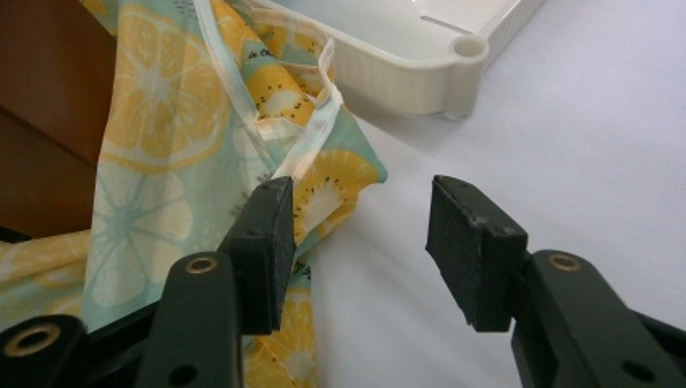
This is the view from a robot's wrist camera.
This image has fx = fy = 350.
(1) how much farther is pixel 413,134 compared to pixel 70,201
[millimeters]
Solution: 72 millimeters
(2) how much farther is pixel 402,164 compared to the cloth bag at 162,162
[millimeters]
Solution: 66 millimeters
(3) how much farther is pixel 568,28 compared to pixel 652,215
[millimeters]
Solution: 57 millimeters
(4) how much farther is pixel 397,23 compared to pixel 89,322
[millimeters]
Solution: 124 millimeters
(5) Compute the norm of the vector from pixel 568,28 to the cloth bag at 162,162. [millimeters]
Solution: 218 millimeters
